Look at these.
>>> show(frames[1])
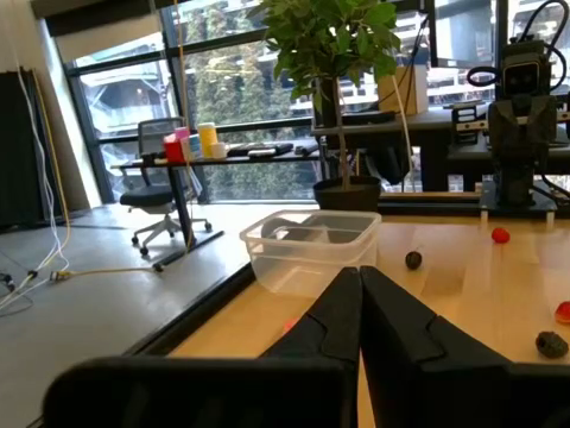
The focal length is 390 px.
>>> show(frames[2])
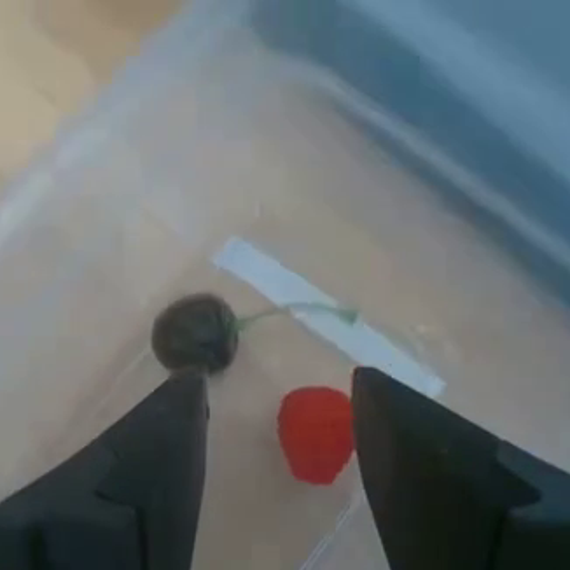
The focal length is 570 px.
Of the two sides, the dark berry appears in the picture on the left.
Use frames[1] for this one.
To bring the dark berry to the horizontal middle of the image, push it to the left.
